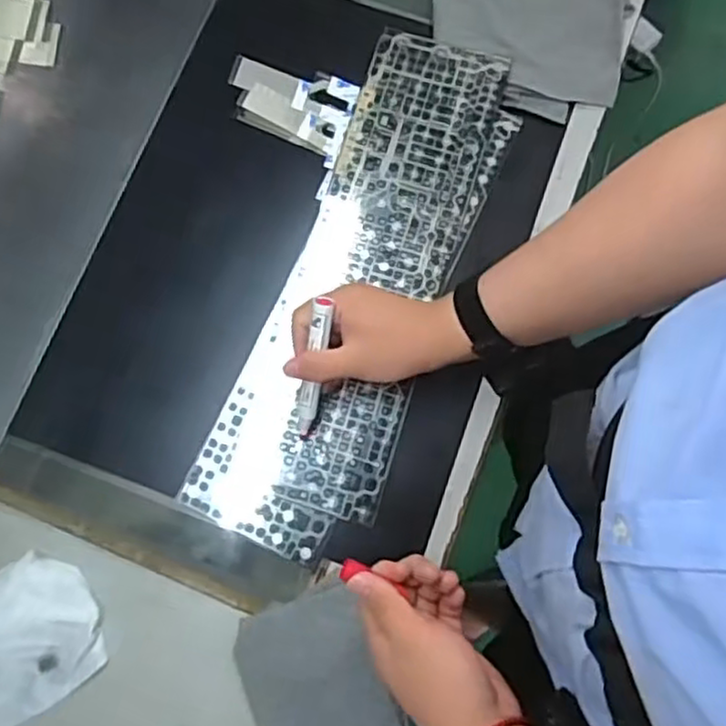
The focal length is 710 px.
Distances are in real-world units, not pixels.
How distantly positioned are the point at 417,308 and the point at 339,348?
66 millimetres

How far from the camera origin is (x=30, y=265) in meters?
0.621

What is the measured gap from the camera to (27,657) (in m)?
0.556

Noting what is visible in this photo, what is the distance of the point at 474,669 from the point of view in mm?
447

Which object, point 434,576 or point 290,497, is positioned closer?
point 434,576

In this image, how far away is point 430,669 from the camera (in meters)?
0.444

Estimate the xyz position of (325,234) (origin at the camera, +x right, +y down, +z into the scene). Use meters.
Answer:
(-0.034, -0.114, 0.624)

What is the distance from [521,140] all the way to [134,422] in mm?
430

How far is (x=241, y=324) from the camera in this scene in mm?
640

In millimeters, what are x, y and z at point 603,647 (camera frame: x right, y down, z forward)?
(129, 151, 397)

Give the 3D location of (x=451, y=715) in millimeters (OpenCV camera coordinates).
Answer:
(51, 204, 433)

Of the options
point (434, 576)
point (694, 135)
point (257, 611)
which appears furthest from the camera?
point (257, 611)

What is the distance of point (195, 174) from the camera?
609 millimetres

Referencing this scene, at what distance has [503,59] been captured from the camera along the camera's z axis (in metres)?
0.651

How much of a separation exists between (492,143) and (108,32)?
0.379m

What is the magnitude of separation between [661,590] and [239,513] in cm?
35.1

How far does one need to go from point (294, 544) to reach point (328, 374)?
146 millimetres

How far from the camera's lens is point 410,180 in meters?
0.635

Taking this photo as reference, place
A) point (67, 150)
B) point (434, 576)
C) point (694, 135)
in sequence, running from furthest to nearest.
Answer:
point (67, 150) > point (434, 576) > point (694, 135)

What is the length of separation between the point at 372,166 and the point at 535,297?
23.6cm

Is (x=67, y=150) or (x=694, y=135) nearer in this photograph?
(x=694, y=135)

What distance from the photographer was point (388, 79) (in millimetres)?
647

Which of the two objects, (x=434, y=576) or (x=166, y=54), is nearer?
(x=434, y=576)
